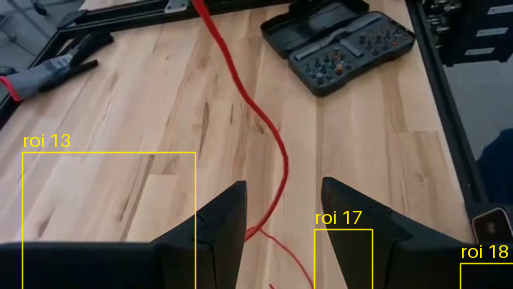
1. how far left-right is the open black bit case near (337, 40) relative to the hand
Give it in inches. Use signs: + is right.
4.0
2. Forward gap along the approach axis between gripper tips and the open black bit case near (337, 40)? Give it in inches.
12.2
